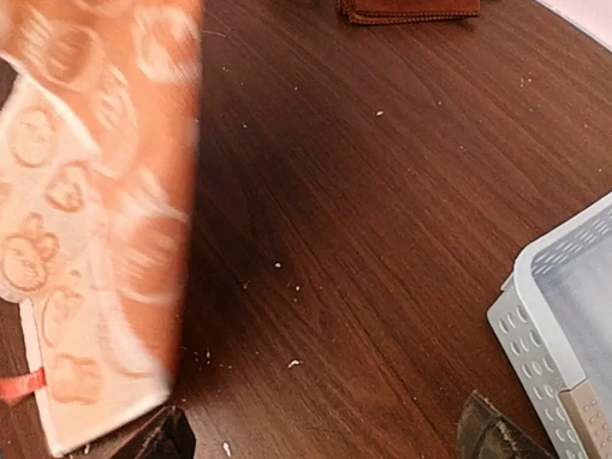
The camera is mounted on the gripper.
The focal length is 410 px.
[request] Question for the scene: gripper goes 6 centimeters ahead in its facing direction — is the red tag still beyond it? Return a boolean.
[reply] true
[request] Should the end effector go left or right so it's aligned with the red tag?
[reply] left
